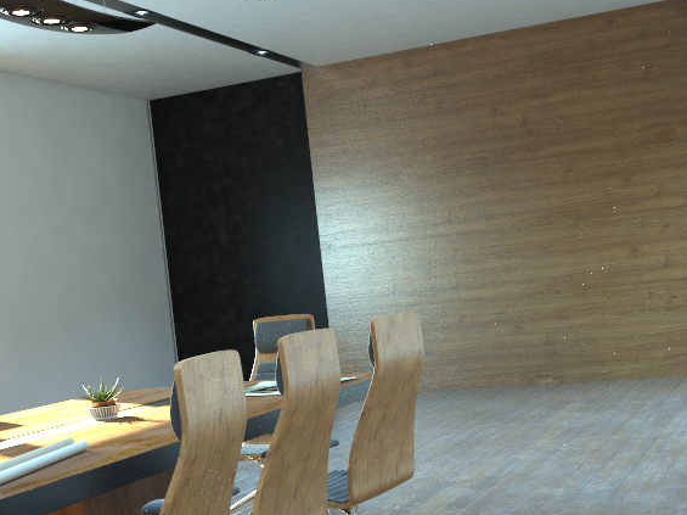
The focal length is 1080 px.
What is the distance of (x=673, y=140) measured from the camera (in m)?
10.6

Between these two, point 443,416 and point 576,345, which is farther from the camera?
point 576,345

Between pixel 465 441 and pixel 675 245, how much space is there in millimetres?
3835

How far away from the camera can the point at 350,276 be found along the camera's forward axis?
39.5ft

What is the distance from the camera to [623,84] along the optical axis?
424 inches

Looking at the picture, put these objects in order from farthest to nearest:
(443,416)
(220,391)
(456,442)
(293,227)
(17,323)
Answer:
(293,227) > (17,323) > (443,416) > (456,442) > (220,391)

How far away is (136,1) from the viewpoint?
29.2ft

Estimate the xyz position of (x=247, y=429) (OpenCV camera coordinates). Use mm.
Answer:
(-364, 653, 4100)

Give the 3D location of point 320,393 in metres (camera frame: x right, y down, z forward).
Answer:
(-0.08, 0.47, 3.67)

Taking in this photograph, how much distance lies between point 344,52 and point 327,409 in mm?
8264

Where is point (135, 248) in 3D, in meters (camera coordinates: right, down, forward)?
(-2.40, -0.09, 12.63)

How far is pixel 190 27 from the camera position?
989cm

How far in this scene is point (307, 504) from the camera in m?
3.77

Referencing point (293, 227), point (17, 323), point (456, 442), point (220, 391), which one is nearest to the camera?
point (220, 391)

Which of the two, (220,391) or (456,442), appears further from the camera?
(456,442)

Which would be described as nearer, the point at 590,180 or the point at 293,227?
the point at 590,180

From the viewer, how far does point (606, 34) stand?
10839 millimetres

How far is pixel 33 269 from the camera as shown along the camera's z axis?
1099 centimetres

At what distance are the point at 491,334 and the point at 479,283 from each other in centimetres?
56

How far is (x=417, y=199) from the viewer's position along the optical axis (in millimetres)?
11697

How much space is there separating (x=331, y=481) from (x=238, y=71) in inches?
315

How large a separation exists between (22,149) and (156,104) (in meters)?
2.42

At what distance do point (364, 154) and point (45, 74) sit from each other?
11.2 feet
